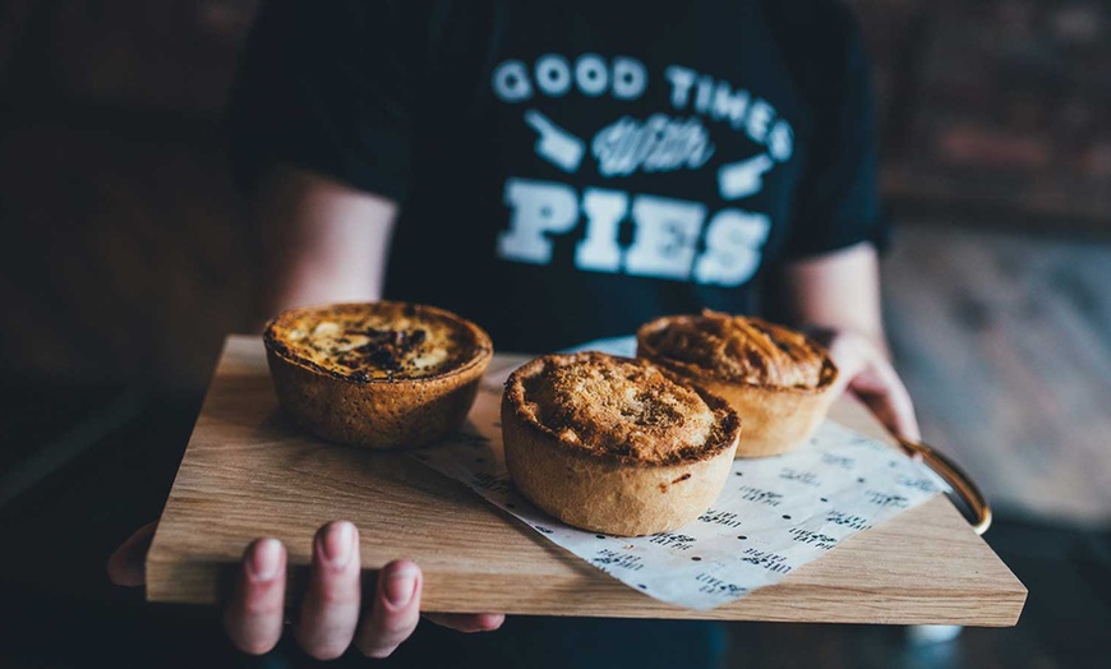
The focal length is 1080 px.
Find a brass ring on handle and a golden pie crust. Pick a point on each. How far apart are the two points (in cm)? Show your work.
Brass ring on handle: pixel (954, 481), depth ≈ 53.1 cm
Golden pie crust: pixel (614, 442), depth ≈ 43.1 cm
Gap across the image ≈ 17.4 cm
Depth gap = 53.1 - 43.1 = 10.0 cm
Total distance = √(gap across the image² + depth gap²) = √(17.4² + 10.0²) = 20.1 cm
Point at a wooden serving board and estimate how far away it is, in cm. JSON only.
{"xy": [498, 547], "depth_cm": 42.8}
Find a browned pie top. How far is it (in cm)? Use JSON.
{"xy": [621, 409], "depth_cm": 45.7}
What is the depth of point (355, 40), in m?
0.616
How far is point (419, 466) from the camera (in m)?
0.476
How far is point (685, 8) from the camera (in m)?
0.657
